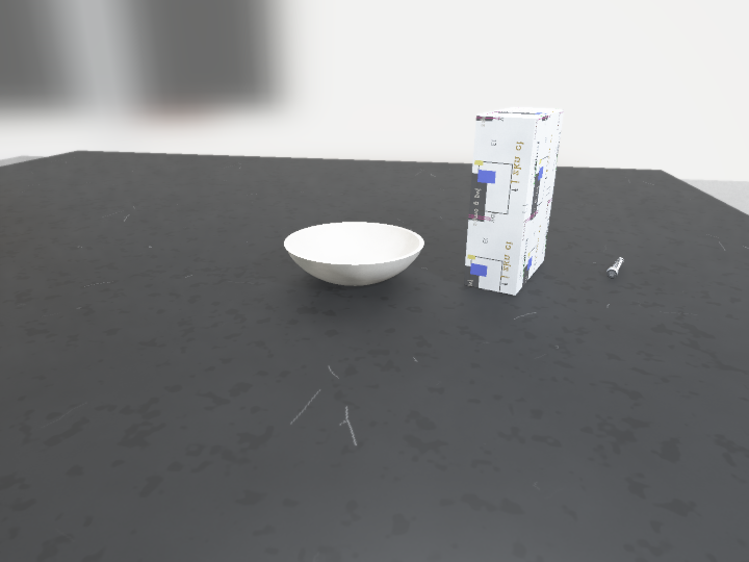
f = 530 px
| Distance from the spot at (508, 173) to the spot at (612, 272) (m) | 0.122 |
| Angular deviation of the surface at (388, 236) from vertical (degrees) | 33 |
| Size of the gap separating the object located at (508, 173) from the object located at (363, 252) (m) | 0.030 |
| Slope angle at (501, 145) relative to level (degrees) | 90 |
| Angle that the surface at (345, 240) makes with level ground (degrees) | 49 |
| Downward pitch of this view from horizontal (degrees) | 22 |
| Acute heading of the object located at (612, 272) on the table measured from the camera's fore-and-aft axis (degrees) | 33 |
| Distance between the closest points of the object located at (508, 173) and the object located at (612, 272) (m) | 0.047 |
